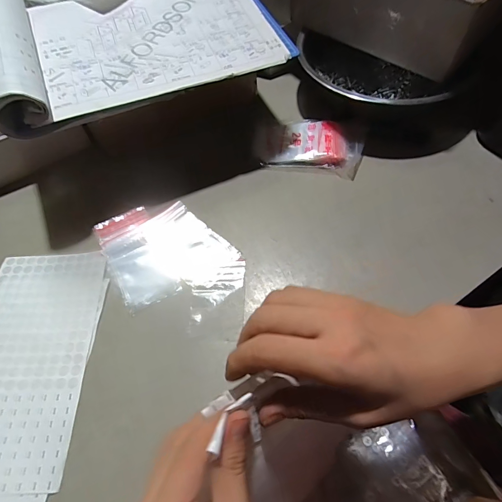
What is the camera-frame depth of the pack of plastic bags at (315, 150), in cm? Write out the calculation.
Opposite edges: (255, 137), (362, 155)
Actual size parallel to the image plane ≈ 14.6 cm
Size in pixels = √((362 − 255)² + (155 − 137)²) = 109 px
Focal length ≈ 330 px
Depth = focal length × actual size ÷ size in pixels = 330 × 14.6 ÷ 109 = 44.2 cm
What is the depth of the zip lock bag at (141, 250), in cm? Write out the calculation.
Opposite edges: (140, 206), (140, 307)
Actual size parallel to the image plane ≈ 11.6 cm
Size in pixels = 307 − 206 = 101 px
Depth = focal length × actual size ÷ size in pixels = 330 × 11.6 ÷ 101 = 37.9 cm
